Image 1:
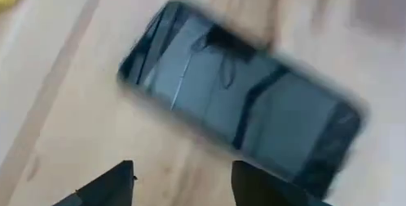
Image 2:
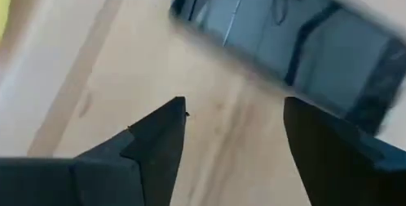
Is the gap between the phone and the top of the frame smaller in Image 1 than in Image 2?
No.
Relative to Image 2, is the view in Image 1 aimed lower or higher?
Higher.
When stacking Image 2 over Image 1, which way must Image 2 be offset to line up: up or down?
Down.
